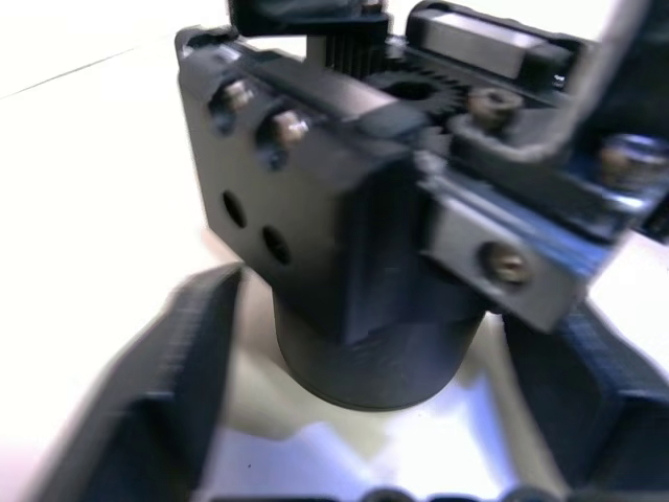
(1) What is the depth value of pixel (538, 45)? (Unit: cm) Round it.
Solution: Approx. 6 cm
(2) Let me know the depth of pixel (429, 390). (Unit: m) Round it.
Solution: Approx. 0.09 m
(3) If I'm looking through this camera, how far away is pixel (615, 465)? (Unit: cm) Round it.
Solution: Approx. 6 cm
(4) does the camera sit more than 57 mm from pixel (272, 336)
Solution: Yes
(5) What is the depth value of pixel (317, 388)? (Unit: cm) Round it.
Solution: Approx. 9 cm
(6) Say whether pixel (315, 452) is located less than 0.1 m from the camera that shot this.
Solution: Yes
